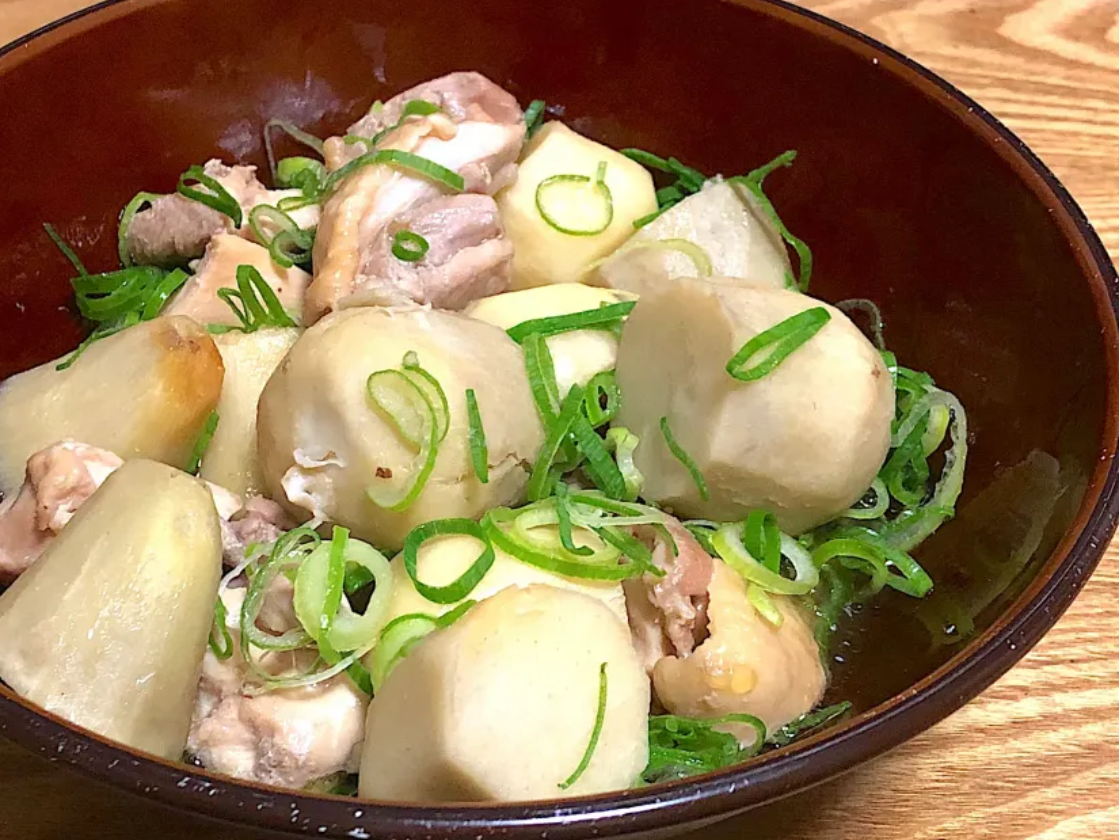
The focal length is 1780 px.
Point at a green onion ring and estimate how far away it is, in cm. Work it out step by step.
Location: (463, 578)
Endpoints: (417, 589), (480, 525)
Span in pixels = √((480 - 417)² + (589 - 525)²) = 90 px
Real span ≈ 1.3 cm
Depth = focal length × real span / span in pixels = 1780 × 1.3 / 90 = 25.7 cm
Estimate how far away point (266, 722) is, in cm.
24.5
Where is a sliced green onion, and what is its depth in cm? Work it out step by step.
Location: (554, 552)
Endpoints: (483, 520), (649, 571)
Span in pixels = √((649 - 483)² + (571 - 520)²) = 174 px
Real span ≈ 2.5 cm
Depth = focal length × real span / span in pixels = 1780 × 2.5 / 174 = 25.6 cm
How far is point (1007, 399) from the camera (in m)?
0.280
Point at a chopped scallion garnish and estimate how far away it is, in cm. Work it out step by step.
Location: (400, 164)
Endpoints: (334, 170), (463, 178)
Span in pixels = √((463 - 334)² + (178 - 170)²) = 129 px
Real span ≈ 2.2 cm
Depth = focal length × real span / span in pixels = 1780 × 2.2 / 129 = 30.4 cm
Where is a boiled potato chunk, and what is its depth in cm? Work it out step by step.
Location: (115, 609)
Endpoints: (67, 718), (178, 471)
Span in pixels = √((178 - 67)² + (718 - 471)²) = 271 px
Real span ≈ 3.7 cm
Depth = focal length × real span / span in pixels = 1780 × 3.7 / 271 = 24.3 cm
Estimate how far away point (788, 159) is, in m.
0.314
